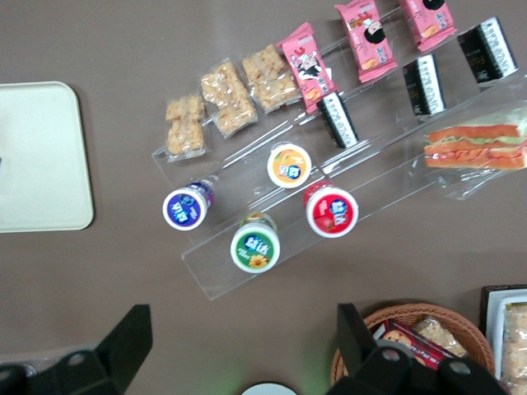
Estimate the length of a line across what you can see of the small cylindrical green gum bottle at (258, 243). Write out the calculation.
True span ≈ 5.3 cm
Edge pixels: (231, 243), (279, 243)
Apparent span = 279 - 231 = 48 px
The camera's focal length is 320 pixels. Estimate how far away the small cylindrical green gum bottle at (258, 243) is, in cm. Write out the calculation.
Depth = focal length × true span / apparent span = 320 × 5.3 / 48 = 35.3 cm
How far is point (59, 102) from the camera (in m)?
0.557
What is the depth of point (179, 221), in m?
0.413
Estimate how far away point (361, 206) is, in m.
0.574
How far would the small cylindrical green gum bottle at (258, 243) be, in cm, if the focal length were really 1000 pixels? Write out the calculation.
Depth = focal length × true span / apparent span = 1000 × 5.3 / 48 = 110.4 cm
